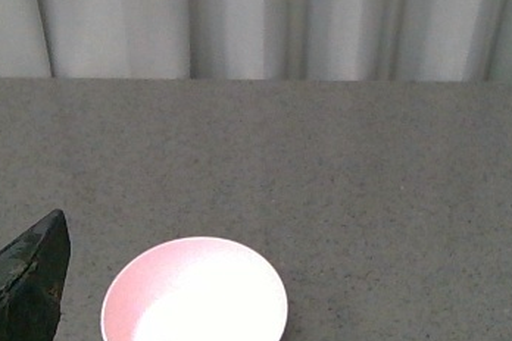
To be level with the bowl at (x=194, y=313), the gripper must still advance 8.5 inches.
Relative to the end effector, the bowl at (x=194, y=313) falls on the left.
